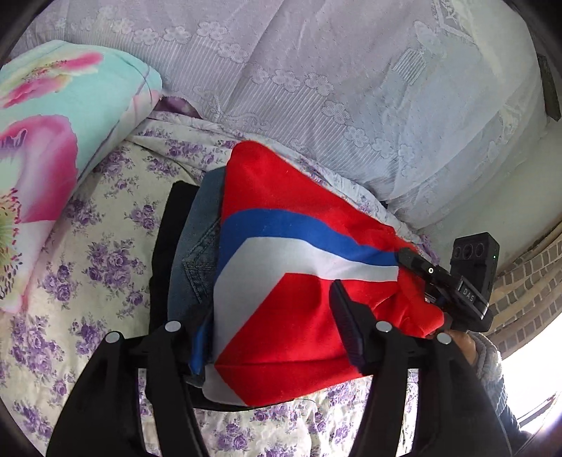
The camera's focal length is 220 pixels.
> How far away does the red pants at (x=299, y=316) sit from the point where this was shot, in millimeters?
The camera is 103 mm from the red pants at (x=299, y=316).
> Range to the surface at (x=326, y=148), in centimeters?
Its depth is about 39.8 cm.
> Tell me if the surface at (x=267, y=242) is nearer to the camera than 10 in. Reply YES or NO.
YES.
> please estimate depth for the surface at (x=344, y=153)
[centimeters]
Its depth is about 40.0 cm.
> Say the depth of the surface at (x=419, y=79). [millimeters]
Its depth is about 269 mm.
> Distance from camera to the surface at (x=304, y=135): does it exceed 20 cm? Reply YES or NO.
YES.
